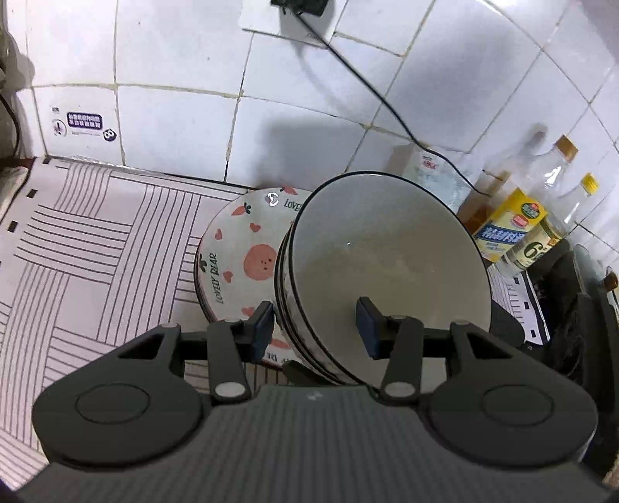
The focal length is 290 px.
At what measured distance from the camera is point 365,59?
0.783ft

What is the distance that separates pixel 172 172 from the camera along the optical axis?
1.109 feet

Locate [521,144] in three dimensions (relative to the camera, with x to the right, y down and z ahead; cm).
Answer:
(30.1, -13.9, 31.7)

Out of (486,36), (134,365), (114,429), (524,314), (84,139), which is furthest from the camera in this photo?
(524,314)

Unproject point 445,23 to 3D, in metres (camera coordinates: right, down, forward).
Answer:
(0.129, -0.211, 0.196)

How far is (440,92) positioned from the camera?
266 mm

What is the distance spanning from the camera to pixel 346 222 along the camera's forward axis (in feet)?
0.569

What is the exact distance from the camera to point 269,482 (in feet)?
0.120

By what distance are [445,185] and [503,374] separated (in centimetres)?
31.7

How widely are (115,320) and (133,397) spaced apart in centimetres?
22.6

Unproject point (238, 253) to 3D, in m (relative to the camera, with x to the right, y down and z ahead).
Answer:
(-0.073, 0.012, 0.283)

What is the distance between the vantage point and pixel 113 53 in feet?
0.635

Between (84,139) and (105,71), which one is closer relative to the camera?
(105,71)

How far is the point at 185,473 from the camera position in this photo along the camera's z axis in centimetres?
3.5

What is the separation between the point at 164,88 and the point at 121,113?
0.067 m

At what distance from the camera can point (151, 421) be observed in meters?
0.046

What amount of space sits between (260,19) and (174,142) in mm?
177

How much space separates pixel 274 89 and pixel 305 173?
0.407ft

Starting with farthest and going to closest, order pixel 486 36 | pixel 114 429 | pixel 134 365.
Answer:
1. pixel 486 36
2. pixel 134 365
3. pixel 114 429

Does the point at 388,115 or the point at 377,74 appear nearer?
the point at 377,74

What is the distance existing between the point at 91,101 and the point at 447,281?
39.4cm

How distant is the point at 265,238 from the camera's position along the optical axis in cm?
30.6

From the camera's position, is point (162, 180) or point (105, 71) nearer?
point (105, 71)
